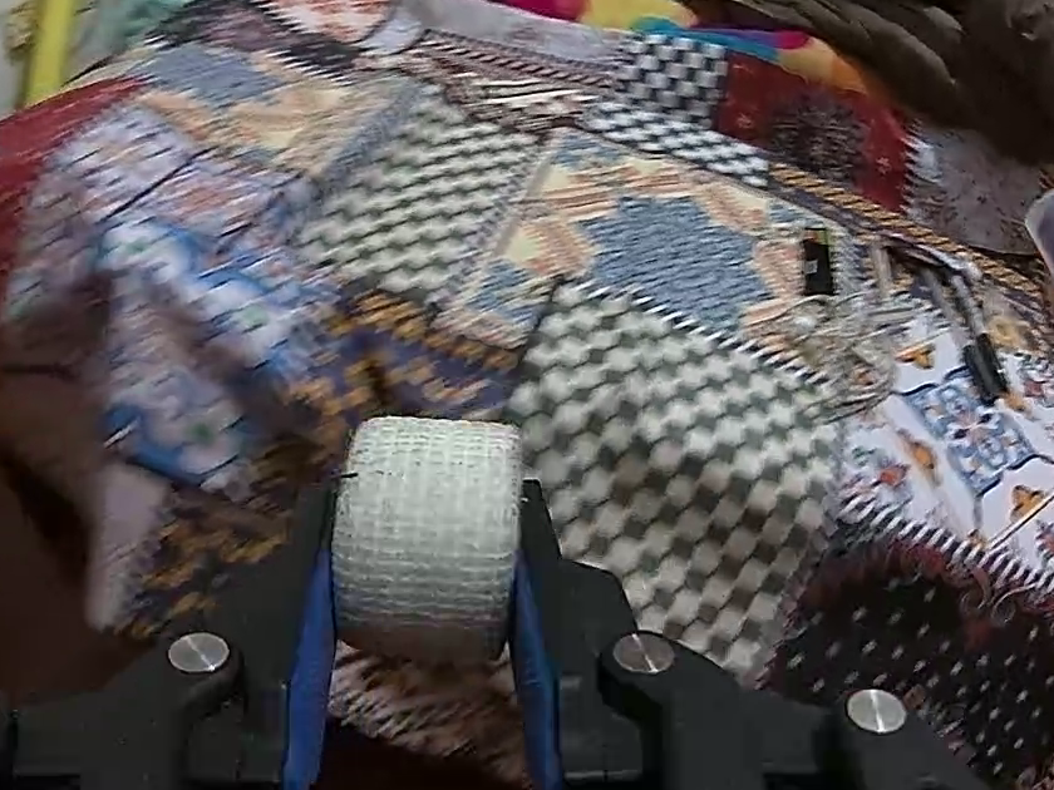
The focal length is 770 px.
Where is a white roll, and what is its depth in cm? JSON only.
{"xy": [424, 533], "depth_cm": 10.3}
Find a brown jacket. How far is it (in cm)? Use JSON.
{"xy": [983, 35], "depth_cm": 52.8}
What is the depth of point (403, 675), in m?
0.421
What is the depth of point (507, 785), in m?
0.656
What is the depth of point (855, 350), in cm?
44.7
